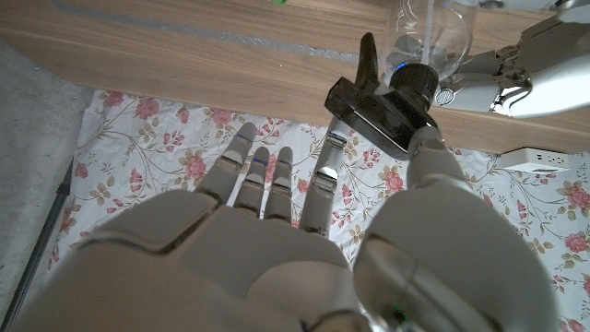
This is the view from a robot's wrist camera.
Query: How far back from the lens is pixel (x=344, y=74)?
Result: I'd say 404 mm.
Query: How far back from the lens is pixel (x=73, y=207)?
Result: I'd say 506 mm.
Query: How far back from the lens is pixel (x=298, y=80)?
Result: I'd say 435 mm.
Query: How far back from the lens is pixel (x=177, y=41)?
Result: I'd say 370 mm.
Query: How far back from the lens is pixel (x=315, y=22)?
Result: I'd say 309 mm.
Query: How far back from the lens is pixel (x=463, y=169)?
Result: I'd say 649 mm.
